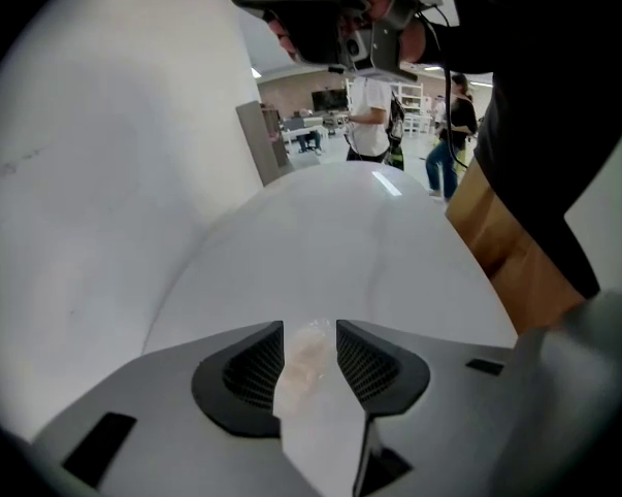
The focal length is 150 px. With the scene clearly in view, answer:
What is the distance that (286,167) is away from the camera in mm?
1441

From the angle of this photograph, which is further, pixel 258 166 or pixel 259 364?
pixel 258 166

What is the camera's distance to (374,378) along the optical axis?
0.061 metres

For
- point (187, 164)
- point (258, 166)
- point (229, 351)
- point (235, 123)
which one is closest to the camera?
point (229, 351)

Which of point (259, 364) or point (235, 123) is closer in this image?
point (259, 364)

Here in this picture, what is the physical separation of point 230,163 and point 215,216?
1.059 feet

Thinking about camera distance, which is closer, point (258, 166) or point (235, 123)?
point (235, 123)

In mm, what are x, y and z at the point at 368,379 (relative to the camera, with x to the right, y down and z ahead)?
(30, 70, 65)

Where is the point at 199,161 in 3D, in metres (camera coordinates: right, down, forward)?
(-0.439, -0.341, 0.486)

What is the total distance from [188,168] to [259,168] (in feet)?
2.092

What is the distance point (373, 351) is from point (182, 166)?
0.672 metres

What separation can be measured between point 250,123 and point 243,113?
7.6cm

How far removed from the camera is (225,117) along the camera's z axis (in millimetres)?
618

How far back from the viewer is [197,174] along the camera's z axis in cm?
48.2

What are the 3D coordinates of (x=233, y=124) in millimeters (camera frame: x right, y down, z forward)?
(-451, -719, 699)

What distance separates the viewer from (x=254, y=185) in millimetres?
928

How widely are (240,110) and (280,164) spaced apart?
2.214ft

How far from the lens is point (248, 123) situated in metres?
0.814

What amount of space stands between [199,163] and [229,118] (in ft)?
1.409

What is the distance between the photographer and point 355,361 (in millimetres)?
80

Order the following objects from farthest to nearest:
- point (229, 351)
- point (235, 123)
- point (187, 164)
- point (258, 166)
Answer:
1. point (258, 166)
2. point (235, 123)
3. point (187, 164)
4. point (229, 351)

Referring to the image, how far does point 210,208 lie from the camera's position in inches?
21.99

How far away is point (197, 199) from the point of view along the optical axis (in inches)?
19.18
